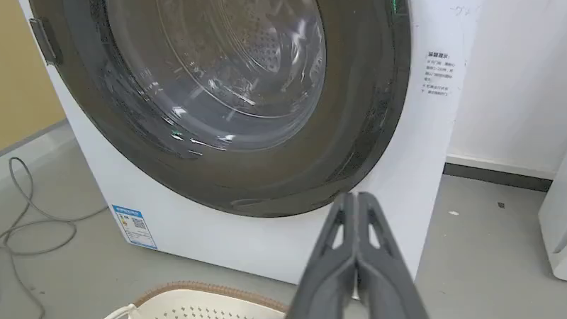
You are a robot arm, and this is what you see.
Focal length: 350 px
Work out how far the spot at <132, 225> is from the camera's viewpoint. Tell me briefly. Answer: From the viewpoint of this photo, the spot at <132, 225> is 76.7 cm away.
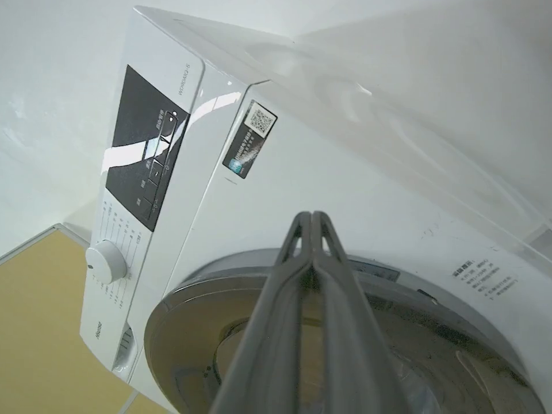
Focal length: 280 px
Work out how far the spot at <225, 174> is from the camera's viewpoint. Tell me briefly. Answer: From the viewpoint of this photo, the spot at <225, 174> is 27.7 cm away.
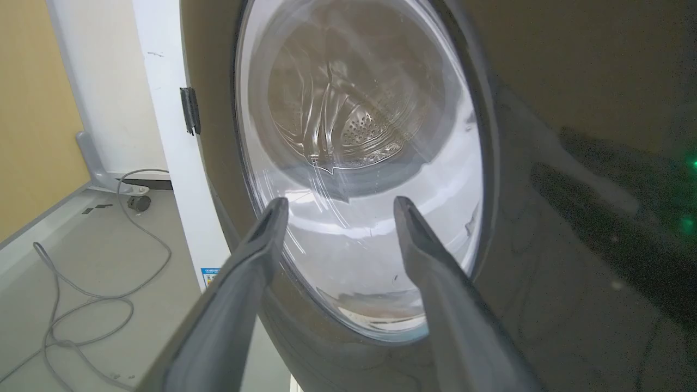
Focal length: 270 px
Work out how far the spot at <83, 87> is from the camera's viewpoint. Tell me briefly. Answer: From the viewpoint of this photo, the spot at <83, 87> is 80.6 cm away.
